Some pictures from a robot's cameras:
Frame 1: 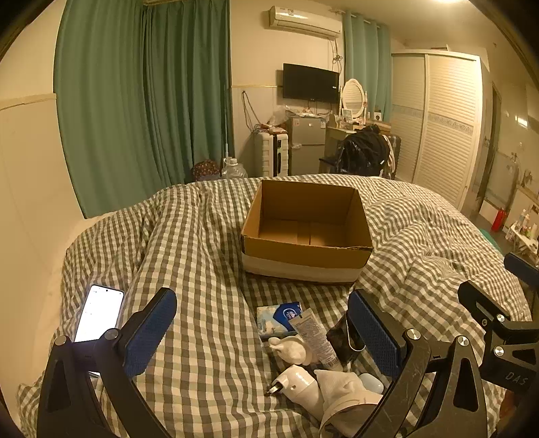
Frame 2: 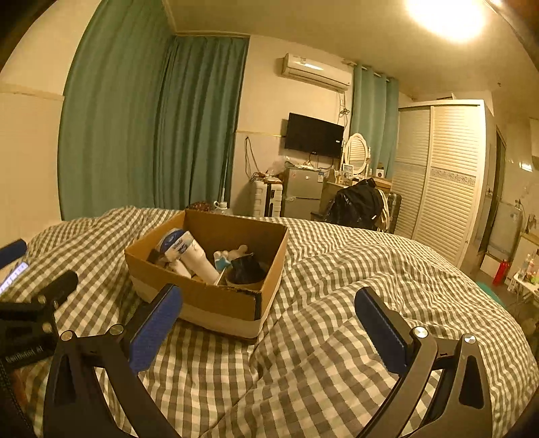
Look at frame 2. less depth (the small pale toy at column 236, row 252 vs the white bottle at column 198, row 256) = the white bottle
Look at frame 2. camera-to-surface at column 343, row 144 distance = 8 feet
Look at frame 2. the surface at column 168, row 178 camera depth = 7 feet
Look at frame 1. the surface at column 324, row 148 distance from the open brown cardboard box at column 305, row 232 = 6 feet
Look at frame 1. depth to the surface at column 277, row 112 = 7 feet
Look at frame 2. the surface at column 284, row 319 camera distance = 1 foot
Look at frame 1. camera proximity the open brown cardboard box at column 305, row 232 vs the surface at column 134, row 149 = the open brown cardboard box at column 305, row 232
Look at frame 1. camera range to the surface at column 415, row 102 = 6 feet
